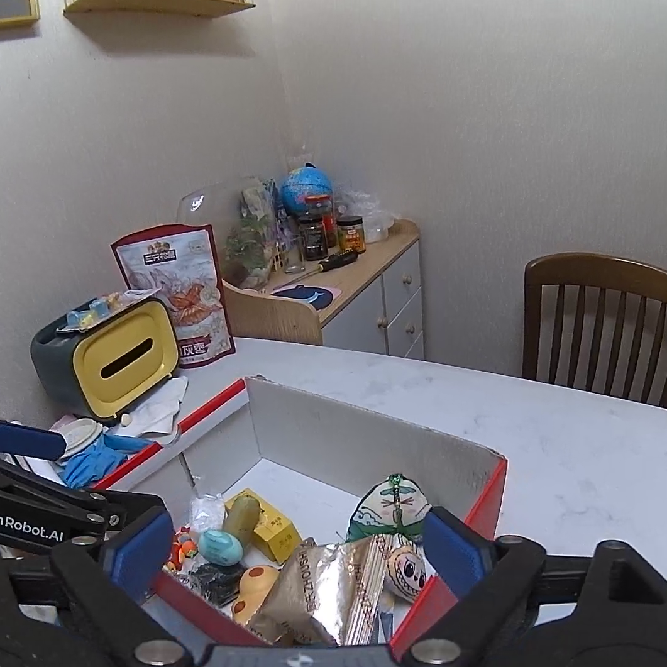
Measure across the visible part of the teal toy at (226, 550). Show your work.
Real size ~ 3.9 cm
Opposite edges: (198, 540), (242, 556)
Size in the image = sqrt((242 - 198)**2 + (556 - 540)**2) = 47 px
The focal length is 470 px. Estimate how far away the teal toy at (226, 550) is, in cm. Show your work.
Depth = focal length * real size / size in the image = 470 * 3.9 / 47 = 39.0 cm
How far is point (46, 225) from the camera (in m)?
0.645
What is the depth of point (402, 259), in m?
1.077
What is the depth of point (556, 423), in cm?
50.4
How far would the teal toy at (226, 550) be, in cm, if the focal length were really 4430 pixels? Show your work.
Depth = focal length * real size / size in the image = 4430 * 3.9 / 47 = 367.6 cm
